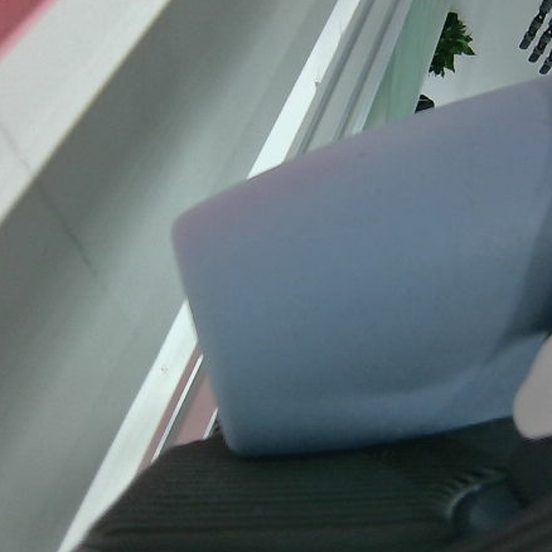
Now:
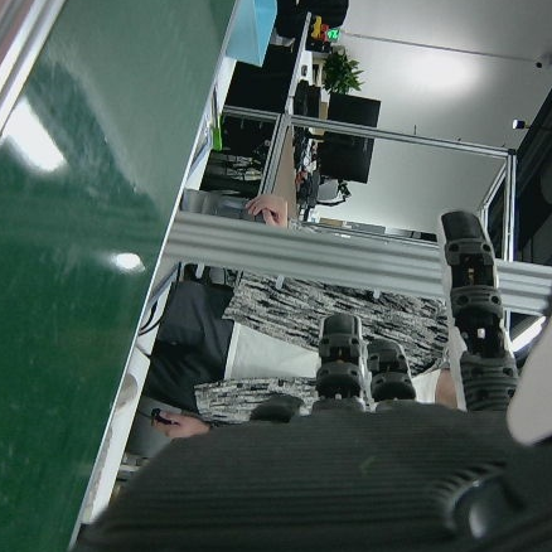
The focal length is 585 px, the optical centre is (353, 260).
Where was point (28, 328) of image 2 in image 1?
out of view
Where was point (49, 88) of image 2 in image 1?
hidden
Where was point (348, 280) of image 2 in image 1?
hidden
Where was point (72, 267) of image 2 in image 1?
out of view
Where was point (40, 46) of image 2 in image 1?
hidden
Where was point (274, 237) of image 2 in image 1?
hidden
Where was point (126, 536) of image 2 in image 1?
on the gripper
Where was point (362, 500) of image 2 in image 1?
on the gripper
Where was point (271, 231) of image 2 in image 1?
hidden
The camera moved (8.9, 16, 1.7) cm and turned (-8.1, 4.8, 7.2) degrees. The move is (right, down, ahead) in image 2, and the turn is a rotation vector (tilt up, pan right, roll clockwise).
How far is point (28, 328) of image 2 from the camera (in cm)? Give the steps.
Same point in image 1: out of view, so can't triangulate
Estimated depth ≈ 31.1 cm
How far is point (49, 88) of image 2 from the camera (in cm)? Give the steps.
Same point in image 1: hidden, so can't triangulate
Estimated depth ≈ 29.9 cm
